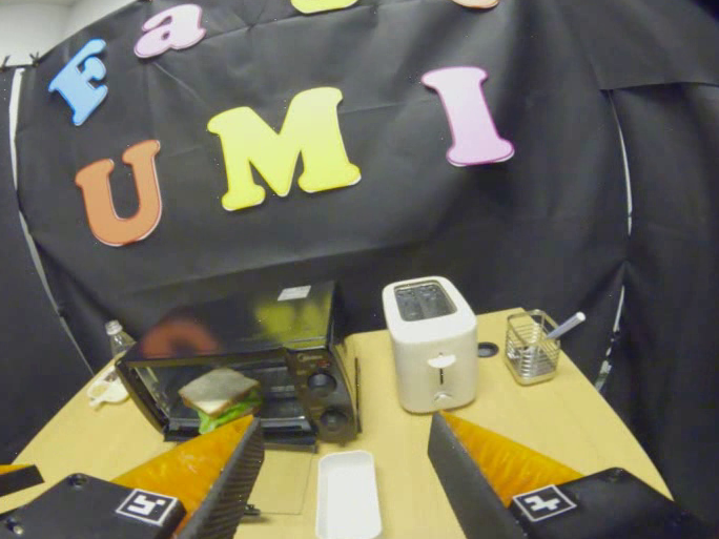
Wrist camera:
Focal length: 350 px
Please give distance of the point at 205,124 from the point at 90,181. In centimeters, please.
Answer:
42.8 cm
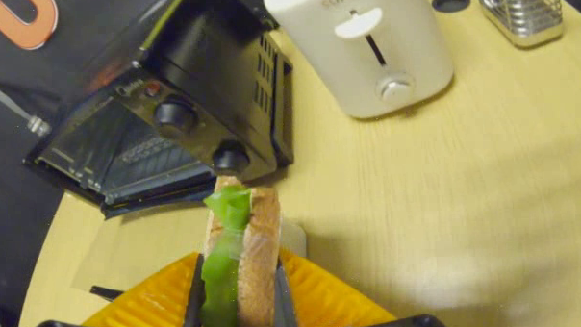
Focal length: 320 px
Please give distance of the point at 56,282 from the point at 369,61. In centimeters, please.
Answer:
75.1 cm
